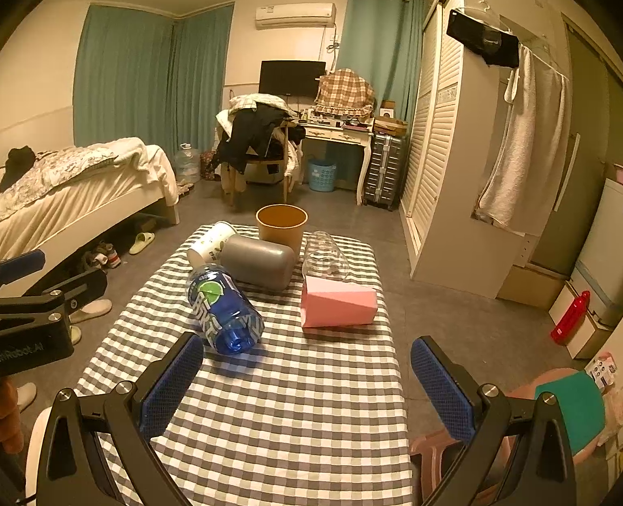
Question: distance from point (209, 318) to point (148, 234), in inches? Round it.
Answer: Approx. 61 inches.

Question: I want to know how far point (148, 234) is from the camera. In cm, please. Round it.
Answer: Approx. 142 centimeters.

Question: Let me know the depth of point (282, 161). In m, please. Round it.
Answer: Approx. 1.90 meters.

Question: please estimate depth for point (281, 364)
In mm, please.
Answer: Approx. 273 millimeters.

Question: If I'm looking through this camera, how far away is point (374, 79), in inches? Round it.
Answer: Approx. 83 inches.

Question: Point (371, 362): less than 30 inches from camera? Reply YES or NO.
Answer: YES.

